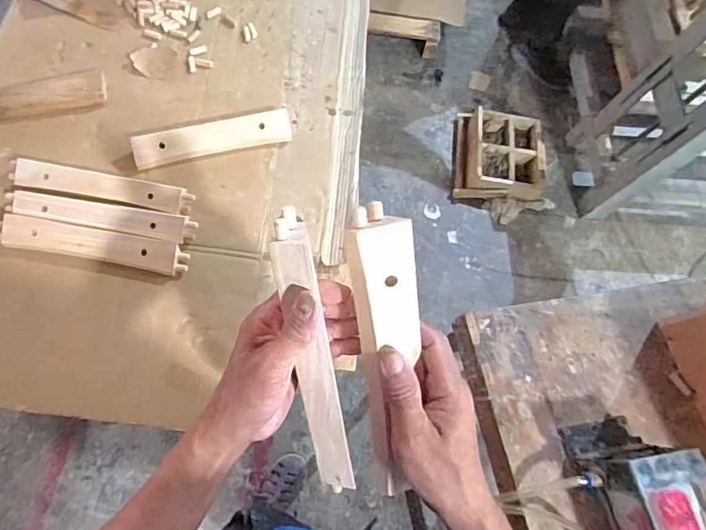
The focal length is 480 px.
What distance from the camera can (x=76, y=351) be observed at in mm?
622

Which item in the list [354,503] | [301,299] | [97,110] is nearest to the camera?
[301,299]

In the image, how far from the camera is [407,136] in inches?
72.57

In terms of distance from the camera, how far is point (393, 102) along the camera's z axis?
1.901 metres

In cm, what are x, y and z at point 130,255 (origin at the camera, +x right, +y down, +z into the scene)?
(-32.0, -1.4, 65.5)

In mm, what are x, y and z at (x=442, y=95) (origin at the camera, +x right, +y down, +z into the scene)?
(329, -647, 1888)

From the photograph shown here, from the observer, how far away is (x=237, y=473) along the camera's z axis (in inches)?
51.55

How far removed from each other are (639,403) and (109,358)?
0.738 meters

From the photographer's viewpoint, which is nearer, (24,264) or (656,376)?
(24,264)

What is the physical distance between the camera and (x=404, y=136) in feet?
6.042

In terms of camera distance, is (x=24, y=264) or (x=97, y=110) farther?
(x=97, y=110)

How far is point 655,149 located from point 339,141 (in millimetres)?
1152

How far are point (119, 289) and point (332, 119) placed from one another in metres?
0.441

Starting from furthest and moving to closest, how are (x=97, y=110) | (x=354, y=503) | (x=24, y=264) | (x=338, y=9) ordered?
(x=354, y=503) > (x=338, y=9) > (x=97, y=110) > (x=24, y=264)

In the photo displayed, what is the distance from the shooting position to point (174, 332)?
0.652 metres

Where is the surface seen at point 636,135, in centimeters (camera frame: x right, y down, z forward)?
(85.4, -40.0, 160.7)

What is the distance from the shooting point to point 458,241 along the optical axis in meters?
1.692

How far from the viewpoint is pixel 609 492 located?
0.632 meters

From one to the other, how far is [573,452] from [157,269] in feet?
2.008

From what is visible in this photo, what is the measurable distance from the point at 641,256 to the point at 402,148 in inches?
34.90

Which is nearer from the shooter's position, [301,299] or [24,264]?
[301,299]

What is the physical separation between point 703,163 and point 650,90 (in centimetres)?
59.3

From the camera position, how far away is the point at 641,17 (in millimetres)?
1602
